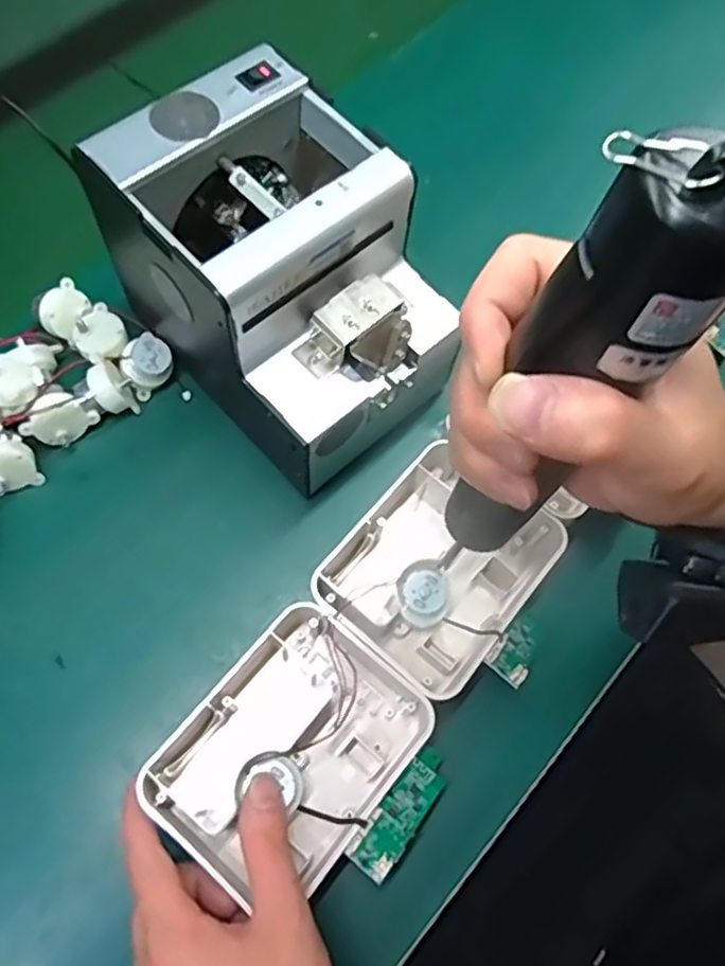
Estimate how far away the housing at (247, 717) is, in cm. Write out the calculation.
Opposite edges: (379, 656), (194, 862)
Real span ≈ 14.4 cm
Span in pixels = √((379 - 194)² + (862 - 656)²) = 277 px
Focal length ≈ 700 px
Distance = focal length × real span / span in pixels = 700 × 14.4 / 277 = 36.4 cm
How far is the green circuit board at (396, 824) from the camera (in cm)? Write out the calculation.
Opposite edges: (438, 755), (363, 874)
Real span ≈ 7.0 cm
Span in pixels = √((438 - 363)² + (874 - 755)²) = 141 px
Distance = focal length × real span / span in pixels = 700 × 7.0 / 141 = 34.8 cm
